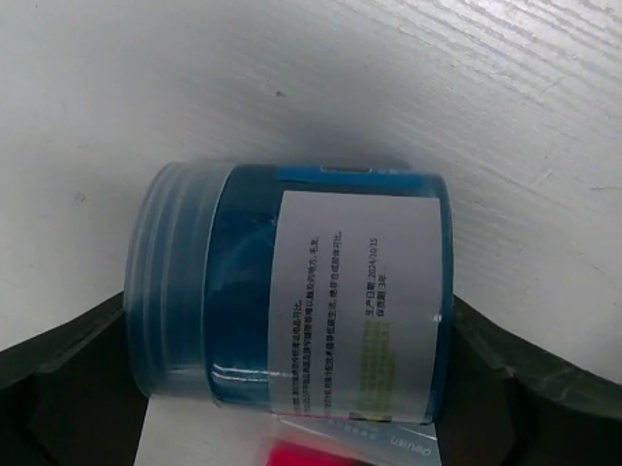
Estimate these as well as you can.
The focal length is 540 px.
Measured from the camera, is point (311, 162) farther than point (24, 286)? Write 1 for yes and 0 for no.
Answer:
0
Point (50, 382) closer than point (472, 161)? Write 1 for yes and 0 for no.
Answer:
1
Can you tell how far point (310, 79) is from the camera in cm?
Answer:
Approximately 15.6 cm
More than 7.3 cm between the camera and point (117, 128)? Write 1 for yes and 0 for no.
Answer:
1
What's the distance from my viewpoint to point (403, 62) in cm?
Answer:
Approximately 15.2 cm
How far is point (472, 161) from point (50, 382) in cm?
Answer:
Approximately 12.5 cm
